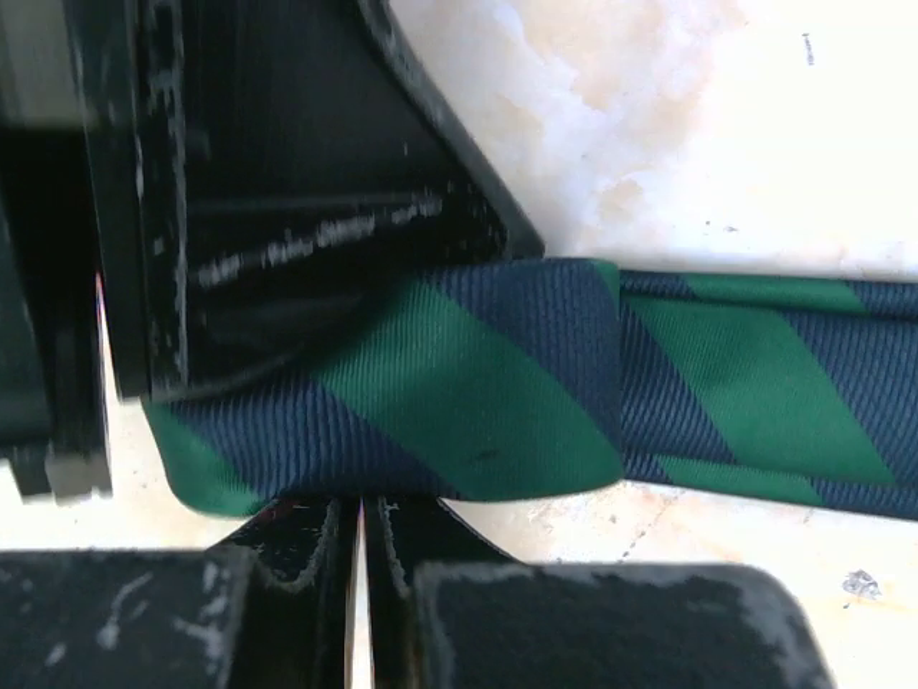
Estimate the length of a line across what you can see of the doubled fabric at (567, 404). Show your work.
True span ≈ 4.0 cm
Edge pixels: (566, 493), (570, 260)
Span in the image = √((570 − 566)² + (493 − 260)²) = 233 px
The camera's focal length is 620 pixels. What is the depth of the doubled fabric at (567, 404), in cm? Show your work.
Distance from the camera = focal length × true span ÷ span in the image = 620 × 4.0 ÷ 233 = 10.6 cm
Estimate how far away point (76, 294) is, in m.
0.075
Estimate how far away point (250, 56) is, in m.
0.075
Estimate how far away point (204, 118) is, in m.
0.078
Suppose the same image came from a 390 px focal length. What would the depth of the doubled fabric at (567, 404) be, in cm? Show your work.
Distance from the camera = focal length × true span ÷ span in the image = 390 × 4.0 ÷ 233 = 6.7 cm
